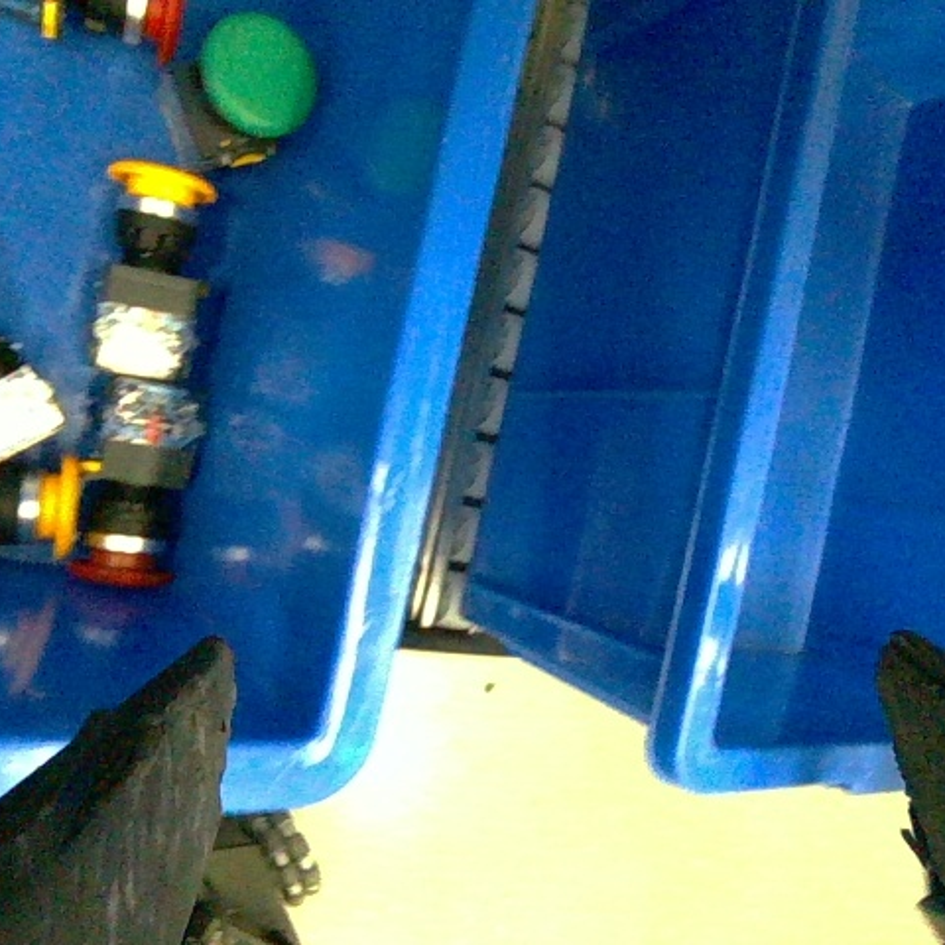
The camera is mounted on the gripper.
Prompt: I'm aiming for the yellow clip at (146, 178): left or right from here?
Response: Left.

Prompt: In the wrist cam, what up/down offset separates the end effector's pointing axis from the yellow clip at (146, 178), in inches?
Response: 1.0in up.

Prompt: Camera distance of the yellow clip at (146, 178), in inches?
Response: 10.7in.

